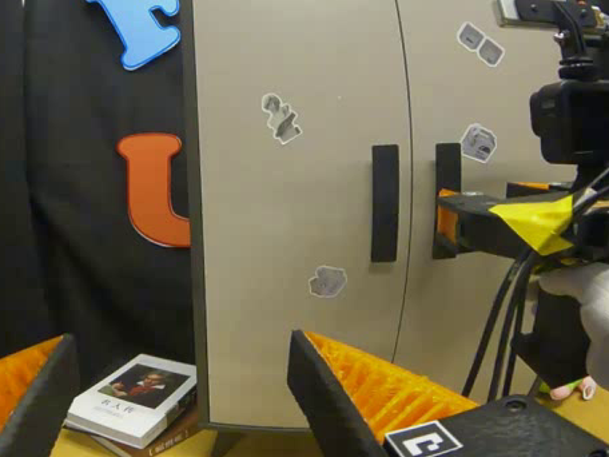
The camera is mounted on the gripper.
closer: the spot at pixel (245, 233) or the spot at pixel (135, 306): spot at pixel (245, 233)
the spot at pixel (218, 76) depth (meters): 0.466
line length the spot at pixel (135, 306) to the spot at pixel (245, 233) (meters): 0.714
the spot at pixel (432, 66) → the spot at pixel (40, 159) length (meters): 0.984
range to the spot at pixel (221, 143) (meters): 0.488
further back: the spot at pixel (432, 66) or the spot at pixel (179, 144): spot at pixel (179, 144)
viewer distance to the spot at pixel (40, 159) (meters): 0.957
